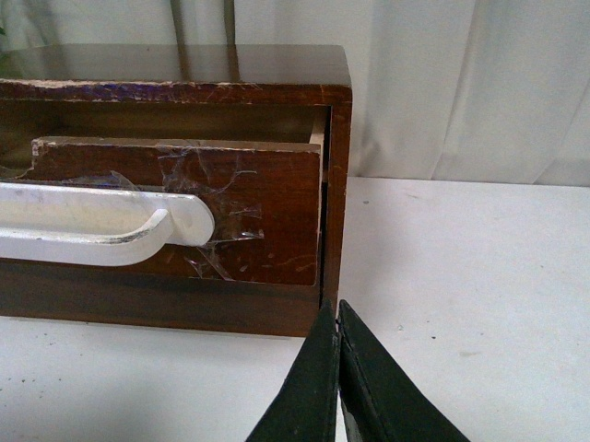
> Does the cabinet at (336, 183) fall at a range of less than 30 cm from the camera? (yes/no)
yes
> Okay, the spot at (176, 145) versus the spot at (373, 314): which one's closer to the camera?
The nearer one is the spot at (176, 145).
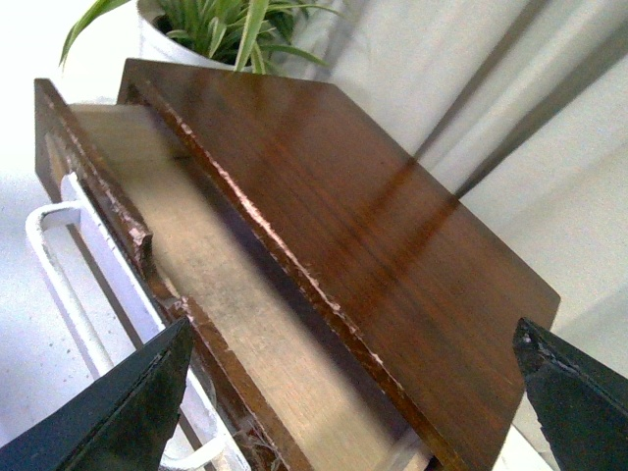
> Does the spot at (17, 406) fall at a range of less than 23 cm from the camera? (yes/no)
no
> Okay, the spot at (125, 131) versus the spot at (565, 443): which one's closer to the camera?
The nearer one is the spot at (565, 443).
